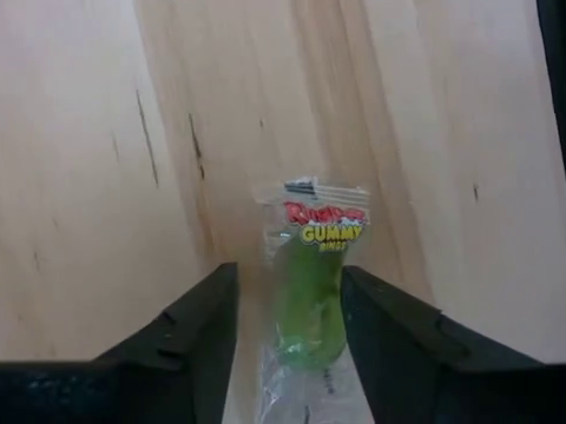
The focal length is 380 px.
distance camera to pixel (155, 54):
93 millimetres
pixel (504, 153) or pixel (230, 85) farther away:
Pixel (504, 153)
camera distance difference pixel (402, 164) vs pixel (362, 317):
29 millimetres
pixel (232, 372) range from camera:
102 millimetres
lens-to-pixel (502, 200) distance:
132 millimetres
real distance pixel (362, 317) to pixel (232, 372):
39 millimetres
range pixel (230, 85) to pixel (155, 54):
20 millimetres
